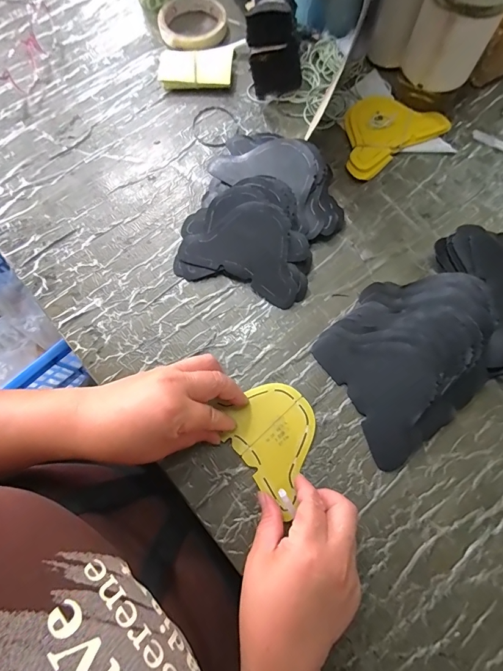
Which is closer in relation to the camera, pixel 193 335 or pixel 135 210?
pixel 193 335

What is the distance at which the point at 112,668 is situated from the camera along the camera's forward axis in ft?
0.607

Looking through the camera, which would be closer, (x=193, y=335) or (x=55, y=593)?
(x=55, y=593)

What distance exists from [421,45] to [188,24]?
32.9cm

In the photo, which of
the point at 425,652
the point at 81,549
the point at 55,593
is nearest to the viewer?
the point at 55,593

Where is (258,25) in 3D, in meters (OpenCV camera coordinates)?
(0.008, -0.345, 0.392)

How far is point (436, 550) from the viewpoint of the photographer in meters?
0.300

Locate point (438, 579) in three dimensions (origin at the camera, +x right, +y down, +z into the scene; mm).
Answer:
(157, 204, 294)

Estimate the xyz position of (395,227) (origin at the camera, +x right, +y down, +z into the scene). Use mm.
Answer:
(164, -123, 399)

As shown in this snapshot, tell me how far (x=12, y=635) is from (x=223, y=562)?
0.201m

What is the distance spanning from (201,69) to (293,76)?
4.67 inches

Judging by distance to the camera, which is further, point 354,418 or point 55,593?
point 354,418

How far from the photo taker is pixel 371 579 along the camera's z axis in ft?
0.966

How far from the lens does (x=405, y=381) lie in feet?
1.088

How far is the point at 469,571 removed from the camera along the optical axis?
0.295m

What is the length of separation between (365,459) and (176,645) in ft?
0.659

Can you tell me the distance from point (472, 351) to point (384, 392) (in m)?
0.090

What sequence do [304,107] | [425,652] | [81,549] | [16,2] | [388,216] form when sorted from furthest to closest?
[16,2] → [304,107] → [388,216] → [425,652] → [81,549]

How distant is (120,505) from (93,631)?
0.135 m

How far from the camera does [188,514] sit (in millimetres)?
345

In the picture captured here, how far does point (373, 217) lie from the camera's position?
40.4cm

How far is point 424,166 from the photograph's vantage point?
42.1 cm

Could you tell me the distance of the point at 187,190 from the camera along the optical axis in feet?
1.379
